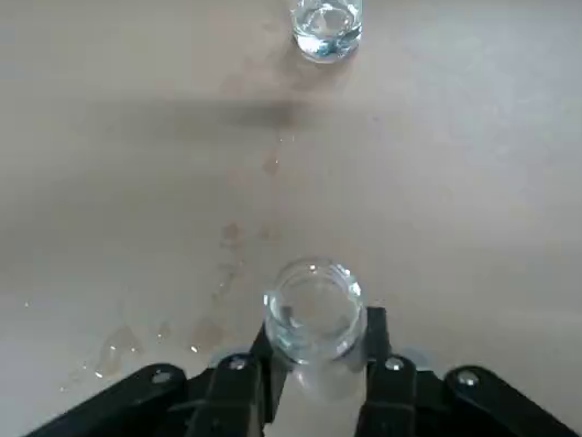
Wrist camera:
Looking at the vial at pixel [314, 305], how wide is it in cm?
3.0
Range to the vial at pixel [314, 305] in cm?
12.8
